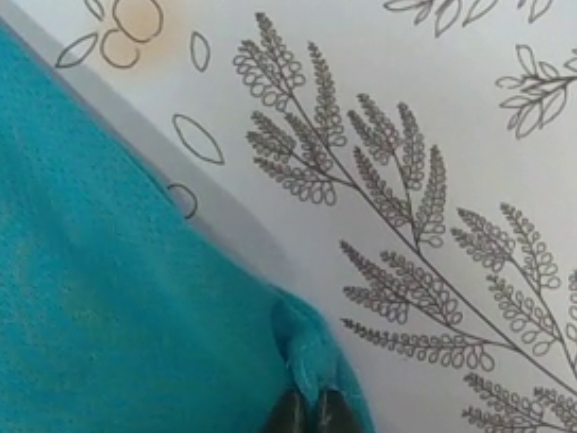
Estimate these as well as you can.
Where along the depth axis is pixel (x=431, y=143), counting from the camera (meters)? ~0.148 meters
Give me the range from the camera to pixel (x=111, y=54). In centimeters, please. ~14.8 centimeters
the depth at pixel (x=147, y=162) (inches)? ~5.9 inches
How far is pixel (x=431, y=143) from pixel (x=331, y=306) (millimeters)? ~34 millimeters
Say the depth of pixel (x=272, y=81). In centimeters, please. ~14.8 centimeters
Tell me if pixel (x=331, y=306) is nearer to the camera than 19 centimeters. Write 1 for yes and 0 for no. 1
